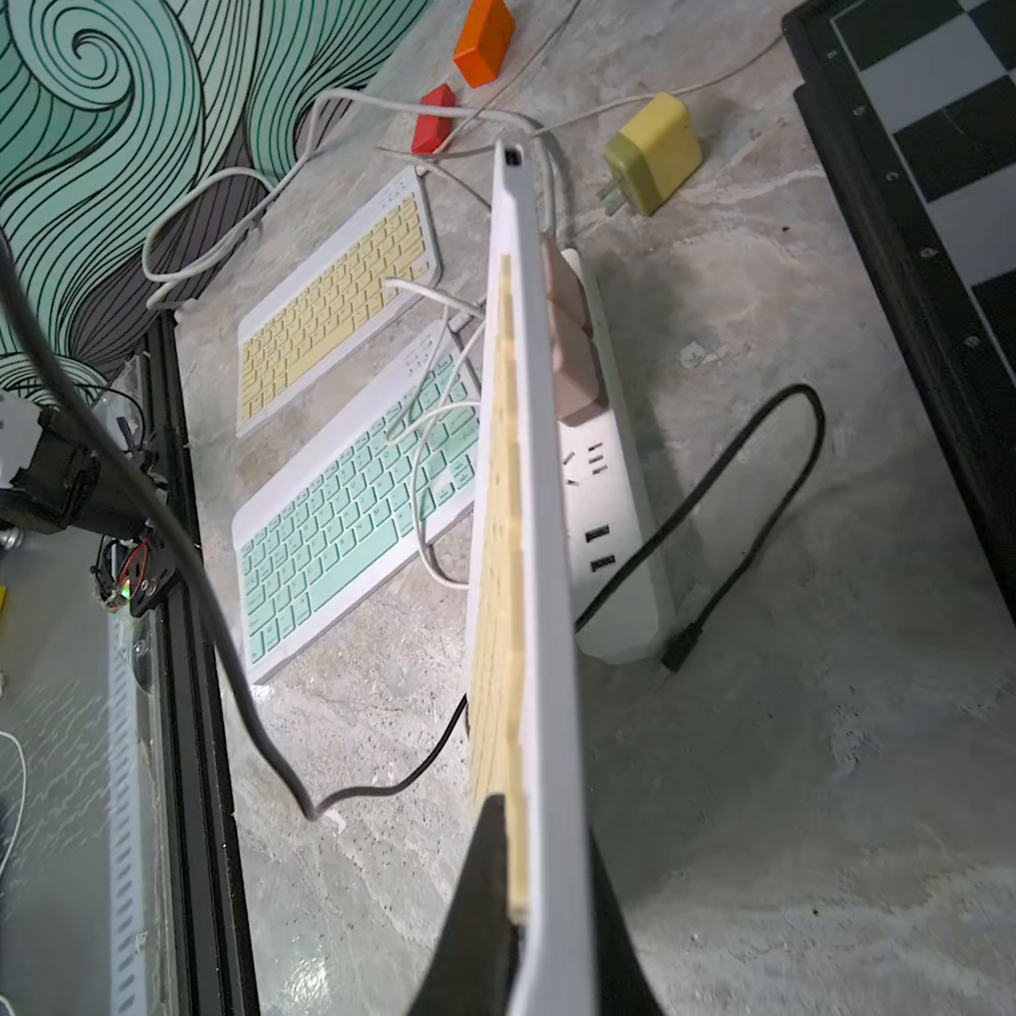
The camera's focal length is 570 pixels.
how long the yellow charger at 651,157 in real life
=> 68 mm
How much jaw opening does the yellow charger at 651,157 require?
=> 44 mm
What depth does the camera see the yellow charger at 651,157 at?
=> 313 mm
